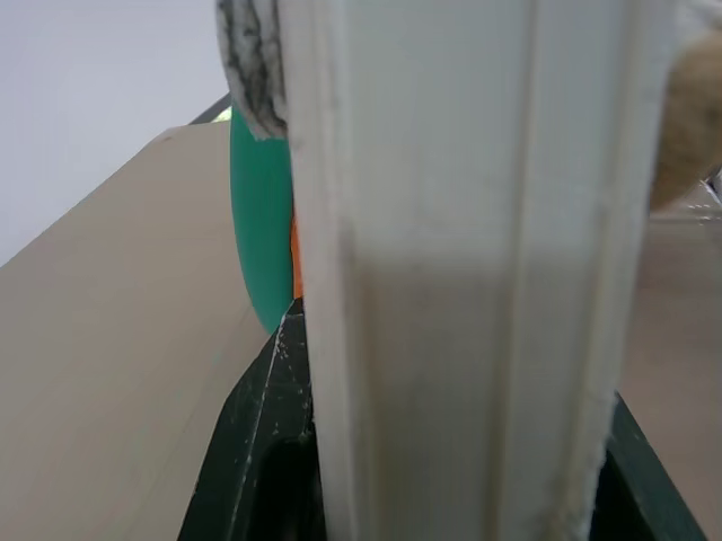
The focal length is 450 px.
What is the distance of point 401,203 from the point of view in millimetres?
53

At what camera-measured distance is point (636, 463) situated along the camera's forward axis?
0.204 ft

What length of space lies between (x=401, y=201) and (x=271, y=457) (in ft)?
0.121

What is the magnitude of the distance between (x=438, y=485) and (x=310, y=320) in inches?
1.08

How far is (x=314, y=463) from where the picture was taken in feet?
0.197

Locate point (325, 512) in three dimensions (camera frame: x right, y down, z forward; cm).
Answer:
(-0.5, 3.2, 5.9)

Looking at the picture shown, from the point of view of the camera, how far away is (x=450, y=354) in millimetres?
56

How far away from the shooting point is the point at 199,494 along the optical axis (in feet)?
0.181

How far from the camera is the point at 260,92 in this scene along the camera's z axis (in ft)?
0.199

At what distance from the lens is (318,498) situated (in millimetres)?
60

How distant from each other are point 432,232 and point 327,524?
0.041m

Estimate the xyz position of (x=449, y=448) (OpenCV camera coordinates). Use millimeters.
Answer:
(11, 23, 58)

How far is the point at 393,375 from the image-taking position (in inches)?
2.22

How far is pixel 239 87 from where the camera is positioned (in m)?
0.060

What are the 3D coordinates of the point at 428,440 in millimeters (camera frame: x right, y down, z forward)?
(9, 22, 57)
